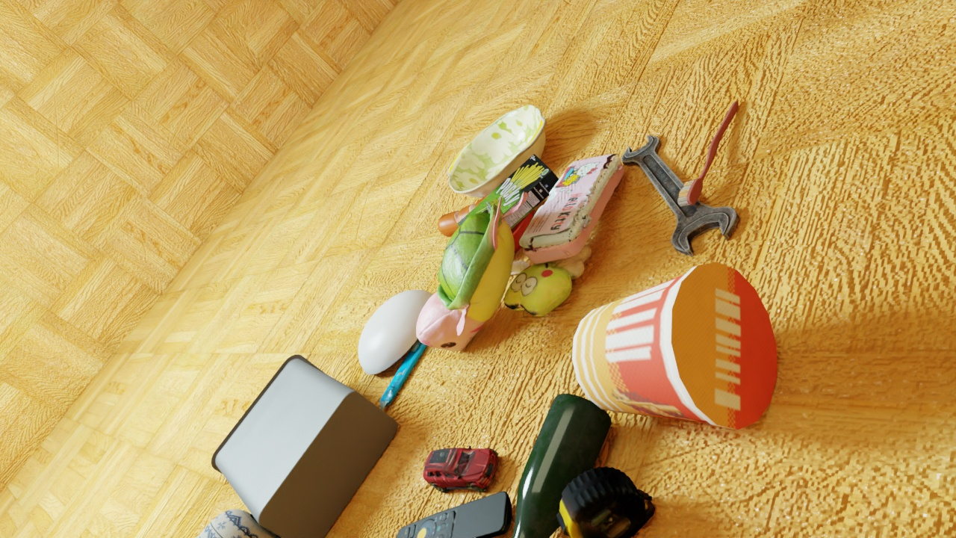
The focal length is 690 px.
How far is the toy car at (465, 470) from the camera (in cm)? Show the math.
Edge pixels: (423, 470), (496, 470)
Actual size across the view ≈ 7.5 cm
Size in the image = 496 - 423 = 73 px
Depth = focal length · actual size / size in the image = 690 · 7.5 / 73 = 70.9 cm
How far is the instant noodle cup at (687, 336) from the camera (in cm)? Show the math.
Edge pixels: (571, 345), (776, 345)
Actual size across the view ≈ 16.8 cm
Size in the image = 776 - 571 = 205 px
Depth = focal length · actual size / size in the image = 690 · 16.8 / 205 = 56.5 cm
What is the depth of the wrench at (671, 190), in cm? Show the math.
Edge pixels: (628, 148), (692, 255)
Actual size across the view ≈ 14.5 cm
Size in the image = √((692 - 628)² + (255 - 148)²) = 125 px
Depth = focal length · actual size / size in the image = 690 · 14.5 / 125 = 80.0 cm
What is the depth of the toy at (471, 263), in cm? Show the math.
Edge pixels: (498, 193), (436, 347)
Actual size across the view ≈ 20.1 cm
Size in the image = √((498 - 436)² + (347 - 193)²) = 166 px
Depth = focal length · actual size / size in the image = 690 · 20.1 / 166 = 83.5 cm
